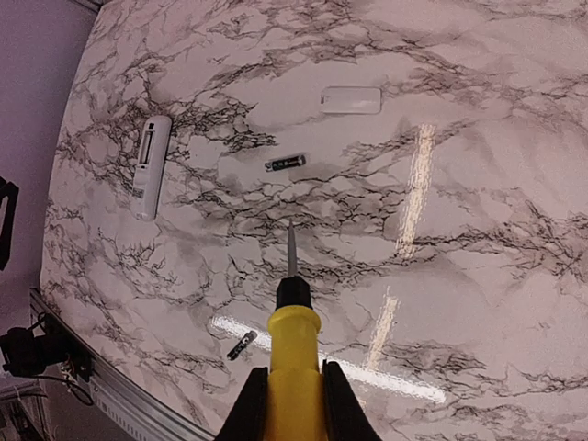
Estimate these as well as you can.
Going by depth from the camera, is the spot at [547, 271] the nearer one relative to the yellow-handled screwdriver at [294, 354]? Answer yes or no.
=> No.
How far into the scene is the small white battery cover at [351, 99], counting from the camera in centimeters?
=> ~29.4 cm.
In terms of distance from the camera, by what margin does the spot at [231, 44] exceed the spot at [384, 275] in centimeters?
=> ~8.5 cm.
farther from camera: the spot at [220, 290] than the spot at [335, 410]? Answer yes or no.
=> Yes.
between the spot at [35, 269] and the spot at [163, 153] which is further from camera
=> The spot at [35, 269].
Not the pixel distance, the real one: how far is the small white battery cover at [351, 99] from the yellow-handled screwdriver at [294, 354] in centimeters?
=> ~26.6 cm.
